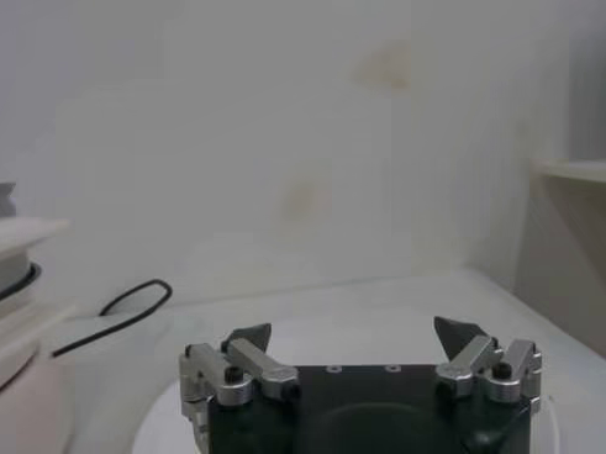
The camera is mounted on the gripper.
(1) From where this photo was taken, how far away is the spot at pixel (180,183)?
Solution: Depth: 61.2 cm.
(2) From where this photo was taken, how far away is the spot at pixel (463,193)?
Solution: Depth: 63.3 cm.
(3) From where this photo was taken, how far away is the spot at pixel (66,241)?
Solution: Depth: 62.2 cm.
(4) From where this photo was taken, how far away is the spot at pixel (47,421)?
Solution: Depth: 32.1 cm.
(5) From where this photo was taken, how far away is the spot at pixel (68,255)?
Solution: Depth: 62.7 cm.
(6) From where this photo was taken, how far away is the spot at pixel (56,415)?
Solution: Depth: 33.7 cm.
